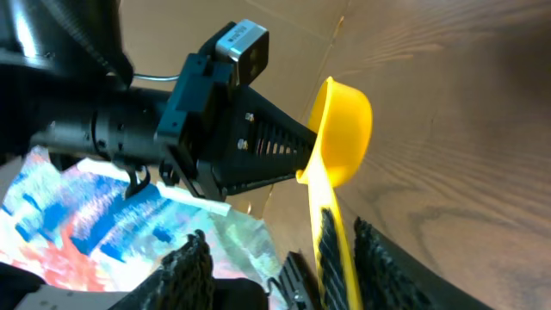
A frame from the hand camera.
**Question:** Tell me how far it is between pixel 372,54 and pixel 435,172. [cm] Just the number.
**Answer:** 34.1

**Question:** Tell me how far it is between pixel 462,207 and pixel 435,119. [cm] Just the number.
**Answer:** 11.9

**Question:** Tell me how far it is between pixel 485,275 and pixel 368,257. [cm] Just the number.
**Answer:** 20.9

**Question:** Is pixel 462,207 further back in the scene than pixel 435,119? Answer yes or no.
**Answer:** No.

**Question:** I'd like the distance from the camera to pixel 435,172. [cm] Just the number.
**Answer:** 30.1

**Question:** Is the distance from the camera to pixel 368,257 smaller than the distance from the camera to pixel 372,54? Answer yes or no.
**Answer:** Yes.

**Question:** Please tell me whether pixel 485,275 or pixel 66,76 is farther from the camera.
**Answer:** pixel 485,275

